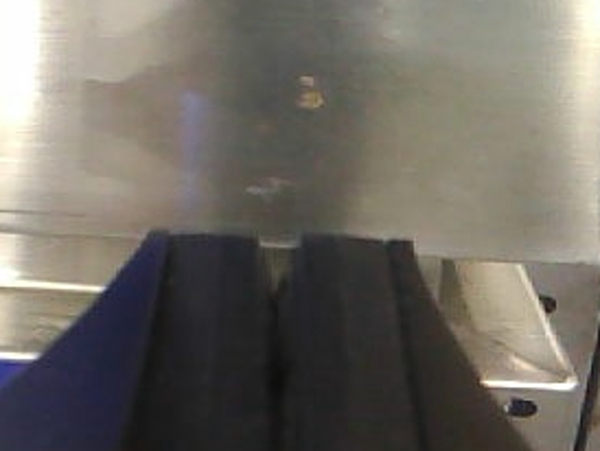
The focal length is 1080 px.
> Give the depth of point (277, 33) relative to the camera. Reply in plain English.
Close to 0.226 meters.
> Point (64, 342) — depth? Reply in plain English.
0.093 meters from the camera.
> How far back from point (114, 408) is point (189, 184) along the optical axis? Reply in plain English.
Roughly 0.153 meters.
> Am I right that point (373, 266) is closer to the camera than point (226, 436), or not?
nope
